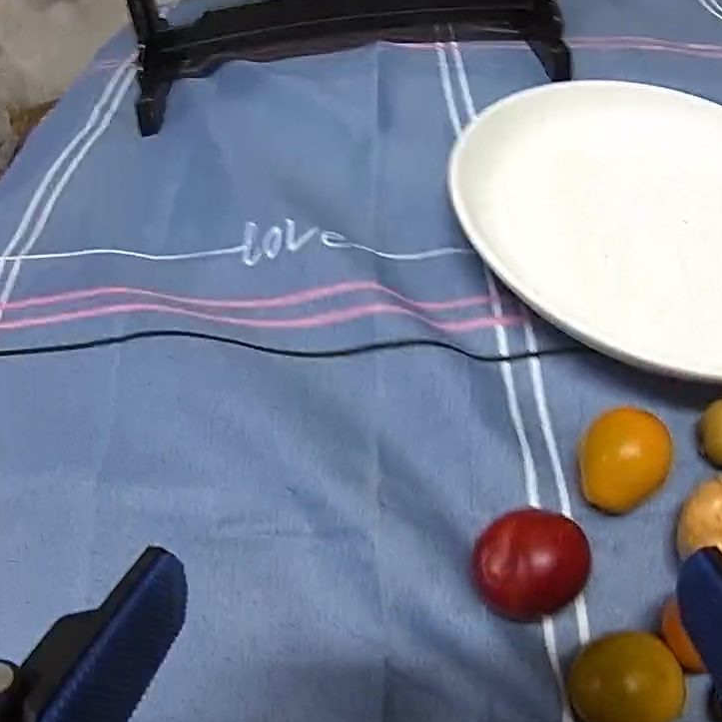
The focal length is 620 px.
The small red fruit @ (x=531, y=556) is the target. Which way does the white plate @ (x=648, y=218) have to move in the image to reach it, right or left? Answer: Left.
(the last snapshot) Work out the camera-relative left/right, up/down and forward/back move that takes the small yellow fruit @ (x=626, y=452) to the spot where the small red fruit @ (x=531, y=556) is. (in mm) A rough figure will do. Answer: 41mm to the left, 31mm down, 29mm back.
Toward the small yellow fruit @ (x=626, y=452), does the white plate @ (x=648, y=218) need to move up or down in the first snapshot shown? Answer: Down.
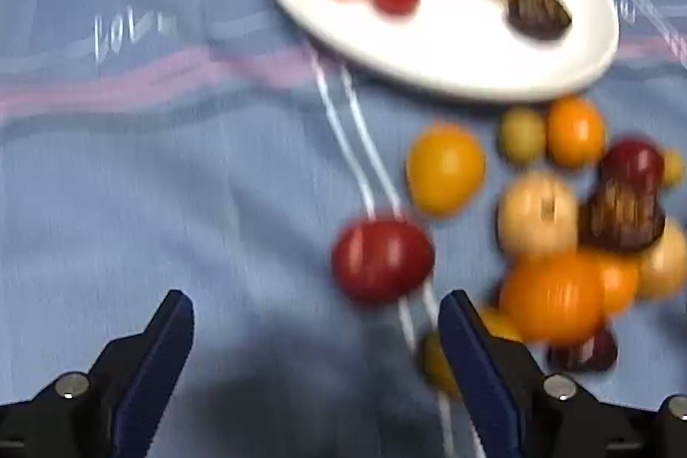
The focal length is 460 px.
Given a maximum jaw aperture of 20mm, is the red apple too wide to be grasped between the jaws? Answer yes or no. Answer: Yes.
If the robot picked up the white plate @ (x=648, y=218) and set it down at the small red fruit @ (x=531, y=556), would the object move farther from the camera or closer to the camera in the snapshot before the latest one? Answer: Closer.
